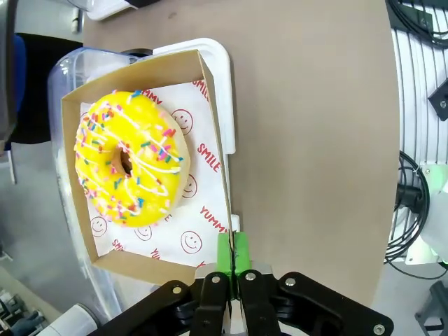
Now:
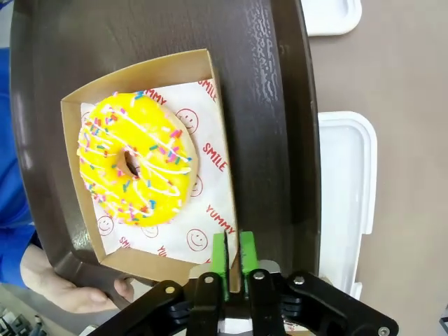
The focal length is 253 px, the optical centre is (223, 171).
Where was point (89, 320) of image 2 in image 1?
[77, 300]
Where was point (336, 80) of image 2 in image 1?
[202, 19]
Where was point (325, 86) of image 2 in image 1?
[193, 25]
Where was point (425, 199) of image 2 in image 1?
[306, 125]
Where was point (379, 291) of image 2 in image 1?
[270, 235]
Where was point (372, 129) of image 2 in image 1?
[222, 50]
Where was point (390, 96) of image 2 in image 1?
[252, 24]
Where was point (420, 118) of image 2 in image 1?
[287, 40]
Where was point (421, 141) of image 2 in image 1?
[291, 62]
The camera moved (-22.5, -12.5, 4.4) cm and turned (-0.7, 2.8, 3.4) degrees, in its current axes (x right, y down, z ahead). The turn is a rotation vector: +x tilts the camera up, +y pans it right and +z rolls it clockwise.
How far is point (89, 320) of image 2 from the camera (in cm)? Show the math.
Same point in image 1: (77, 300)
Lens distortion: too large to triangulate
Estimated depth ≈ 217.9 cm
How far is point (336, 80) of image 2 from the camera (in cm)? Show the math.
Same point in image 1: (202, 19)
Lens distortion: too large to triangulate
Estimated depth ≈ 31.4 cm
